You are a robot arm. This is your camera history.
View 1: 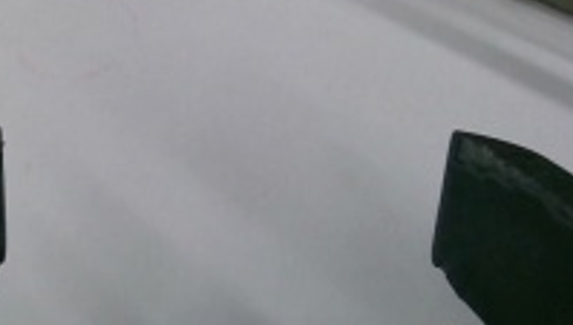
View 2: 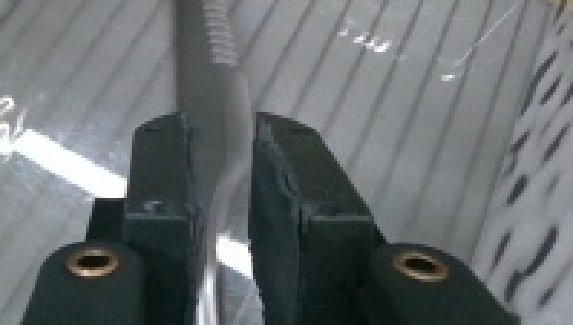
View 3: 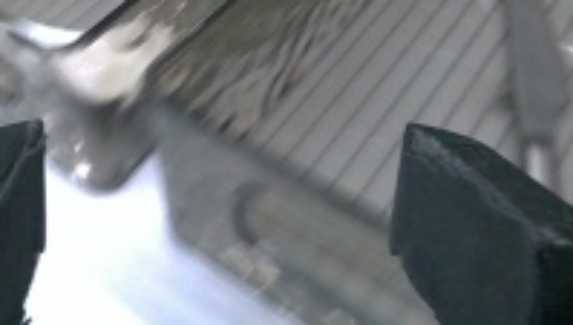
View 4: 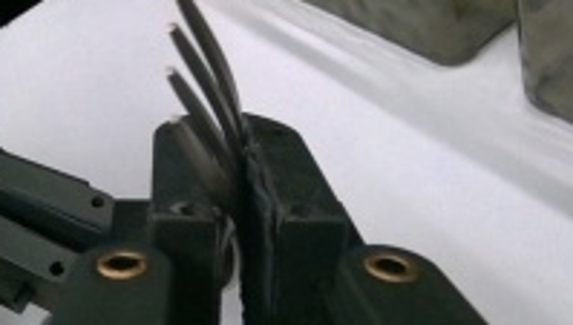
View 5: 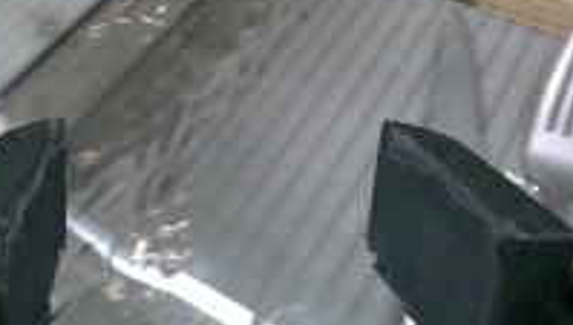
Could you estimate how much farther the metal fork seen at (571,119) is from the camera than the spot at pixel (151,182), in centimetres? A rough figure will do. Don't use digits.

Five centimetres.

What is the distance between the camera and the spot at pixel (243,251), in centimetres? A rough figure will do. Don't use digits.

Twenty-three centimetres.

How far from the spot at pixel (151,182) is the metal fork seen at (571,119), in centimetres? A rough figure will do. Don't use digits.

Seventeen centimetres.

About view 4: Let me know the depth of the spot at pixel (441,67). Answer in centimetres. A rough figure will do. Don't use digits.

Twenty-seven centimetres.

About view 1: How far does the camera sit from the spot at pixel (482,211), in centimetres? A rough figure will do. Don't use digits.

Ten centimetres.

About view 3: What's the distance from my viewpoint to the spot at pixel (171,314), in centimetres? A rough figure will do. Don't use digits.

Twenty centimetres.

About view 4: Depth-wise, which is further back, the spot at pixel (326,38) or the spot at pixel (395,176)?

The spot at pixel (326,38).

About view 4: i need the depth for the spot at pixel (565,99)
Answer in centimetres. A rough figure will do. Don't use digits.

Twenty-two centimetres.

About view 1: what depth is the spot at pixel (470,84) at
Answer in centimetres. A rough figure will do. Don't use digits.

Eighteen centimetres.

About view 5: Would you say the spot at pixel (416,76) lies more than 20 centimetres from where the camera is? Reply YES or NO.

YES.

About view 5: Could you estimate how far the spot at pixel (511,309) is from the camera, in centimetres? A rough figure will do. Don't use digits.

Eight centimetres.

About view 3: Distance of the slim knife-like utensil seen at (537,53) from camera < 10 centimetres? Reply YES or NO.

NO.

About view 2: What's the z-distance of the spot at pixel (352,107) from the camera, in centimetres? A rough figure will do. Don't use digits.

Nineteen centimetres.

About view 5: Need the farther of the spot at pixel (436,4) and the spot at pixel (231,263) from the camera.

The spot at pixel (436,4).

